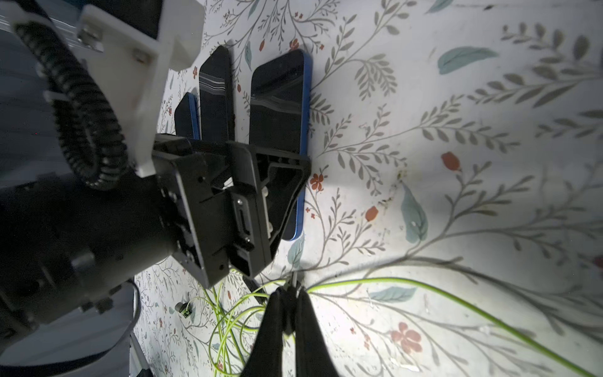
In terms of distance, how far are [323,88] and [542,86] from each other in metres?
0.11

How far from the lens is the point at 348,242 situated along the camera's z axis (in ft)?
0.48

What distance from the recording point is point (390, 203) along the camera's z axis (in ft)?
0.42

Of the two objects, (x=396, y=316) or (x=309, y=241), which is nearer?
(x=396, y=316)

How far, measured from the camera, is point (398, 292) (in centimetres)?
12.4

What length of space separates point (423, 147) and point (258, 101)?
0.15 meters

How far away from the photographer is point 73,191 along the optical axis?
3.57 inches

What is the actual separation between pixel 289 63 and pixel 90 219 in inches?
6.43

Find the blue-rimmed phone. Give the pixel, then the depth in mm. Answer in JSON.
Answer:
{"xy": [280, 107], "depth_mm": 185}

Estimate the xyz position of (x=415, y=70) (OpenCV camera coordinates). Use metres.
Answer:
(0.069, -0.060, 0.119)

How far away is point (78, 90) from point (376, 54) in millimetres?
148

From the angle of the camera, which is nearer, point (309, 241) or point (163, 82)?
point (163, 82)

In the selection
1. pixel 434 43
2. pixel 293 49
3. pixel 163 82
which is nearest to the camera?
pixel 163 82

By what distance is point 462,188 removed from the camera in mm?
105

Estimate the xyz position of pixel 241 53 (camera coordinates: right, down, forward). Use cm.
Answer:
(-5.7, -13.9, 23.9)

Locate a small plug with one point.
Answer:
(294, 280)

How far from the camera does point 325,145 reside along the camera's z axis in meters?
0.16

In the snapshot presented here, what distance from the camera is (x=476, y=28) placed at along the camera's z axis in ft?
0.33

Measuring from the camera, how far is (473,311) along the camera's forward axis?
10.1 cm
